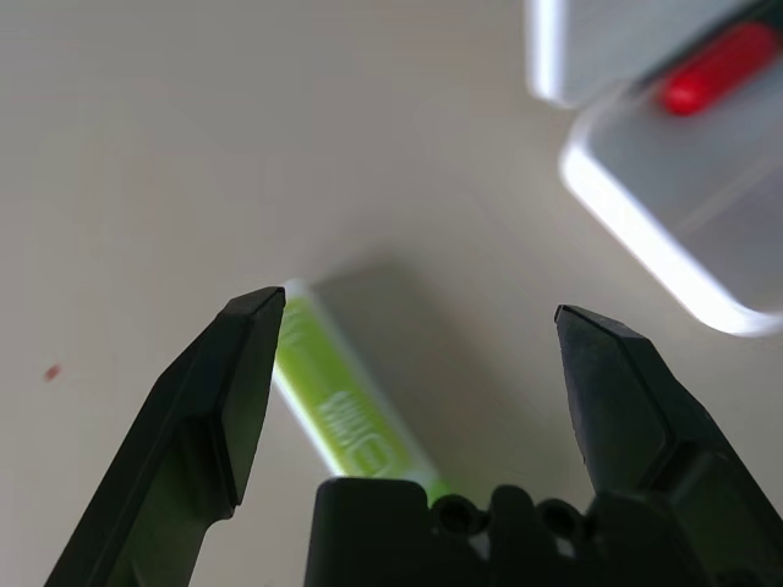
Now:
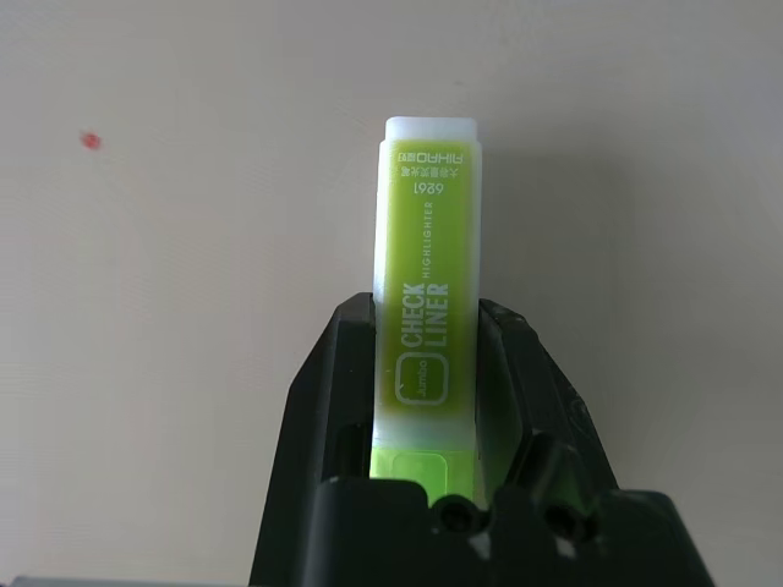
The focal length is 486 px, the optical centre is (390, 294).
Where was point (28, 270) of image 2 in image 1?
[26, 494]
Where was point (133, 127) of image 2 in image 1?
[83, 354]
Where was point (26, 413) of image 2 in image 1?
out of view
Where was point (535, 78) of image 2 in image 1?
[356, 212]
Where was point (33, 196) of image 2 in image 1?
[19, 433]
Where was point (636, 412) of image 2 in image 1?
[521, 430]
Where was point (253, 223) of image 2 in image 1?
hidden
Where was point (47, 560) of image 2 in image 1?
out of view
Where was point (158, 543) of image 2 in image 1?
out of view
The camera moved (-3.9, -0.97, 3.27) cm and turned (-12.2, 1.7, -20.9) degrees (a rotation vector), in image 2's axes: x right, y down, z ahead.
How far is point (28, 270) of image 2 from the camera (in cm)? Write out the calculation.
Same point in image 1: (26, 494)
Lens distortion: small
With the camera's turn undone = (26, 494) rotated by (12.2, -1.7, 20.9) degrees = (-13, 246)
Disparity in x = -13 − 28 = -41 px
Pixels from centre = -13 − 390 = -403 px
Depth = (focal length × move right − pixels from centre × move ahead) ÷ disparity = (486 × (-3.9) − (-403) × 3.27) ÷ (-41) = (-1895.4 − (-1317.81)) ÷ (-41) = -577.59 ÷ (-41) = 14.1 cm
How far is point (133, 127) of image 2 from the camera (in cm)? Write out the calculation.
Same point in image 1: (83, 354)
Lens distortion: small
With the camera's turn undone = (83, 354) rotated by (12.2, -1.7, 20.9) degrees = (74, 131)
Disparity in x = 74 − 133 = -59 px
Pixels from centre = 74 − 390 = -316 px
Depth = (focal length × move right − pixels from centre × move ahead) ÷ disparity = (486 × (-3.9) − (-316) × 3.27) ÷ (-59) = (-1895.4 − (-1033.32)) ÷ (-59) = -862.08 ÷ (-59) = 14.6 cm
